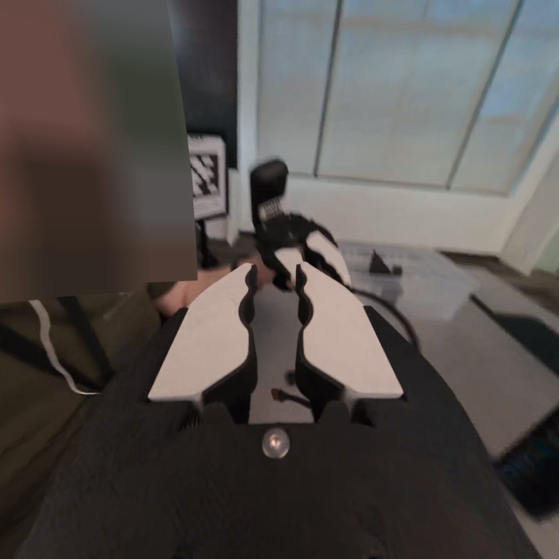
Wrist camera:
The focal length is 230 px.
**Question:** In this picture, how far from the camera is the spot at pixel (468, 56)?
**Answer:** The depth of the spot at pixel (468, 56) is 2.2 m.

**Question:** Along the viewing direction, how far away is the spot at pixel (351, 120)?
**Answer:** The camera sees the spot at pixel (351, 120) at a depth of 2.5 m.

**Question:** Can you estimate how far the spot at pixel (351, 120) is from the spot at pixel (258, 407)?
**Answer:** Measured point to point, the spot at pixel (258, 407) and the spot at pixel (351, 120) are 3.0 m apart.

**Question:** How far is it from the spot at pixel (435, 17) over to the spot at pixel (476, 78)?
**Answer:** Measured in 3D, the distance from the spot at pixel (435, 17) to the spot at pixel (476, 78) is 0.7 m.

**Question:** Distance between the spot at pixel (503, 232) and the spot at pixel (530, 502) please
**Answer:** The spot at pixel (530, 502) lies at a distance from the spot at pixel (503, 232) of about 3.7 m.

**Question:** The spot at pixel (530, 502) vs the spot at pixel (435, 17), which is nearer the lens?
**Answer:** Looking at the spot at pixel (530, 502) and the spot at pixel (435, 17), what sits nearer the lens is the spot at pixel (530, 502).

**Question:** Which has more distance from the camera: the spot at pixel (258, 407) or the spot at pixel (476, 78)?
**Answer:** Measured from the camera, the farther of the spot at pixel (476, 78) and the spot at pixel (258, 407) is the spot at pixel (476, 78).

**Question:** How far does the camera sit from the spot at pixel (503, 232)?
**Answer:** The z-distance from the camera to the spot at pixel (503, 232) is 2.9 m.

